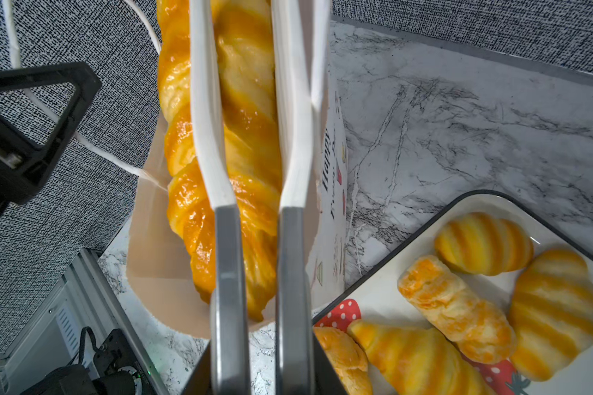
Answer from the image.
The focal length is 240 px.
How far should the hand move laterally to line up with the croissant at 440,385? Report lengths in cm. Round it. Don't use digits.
seventeen centimetres to the right
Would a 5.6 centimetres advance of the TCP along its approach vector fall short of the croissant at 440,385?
yes
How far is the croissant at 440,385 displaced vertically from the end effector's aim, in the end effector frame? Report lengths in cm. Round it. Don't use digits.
seventeen centimetres down
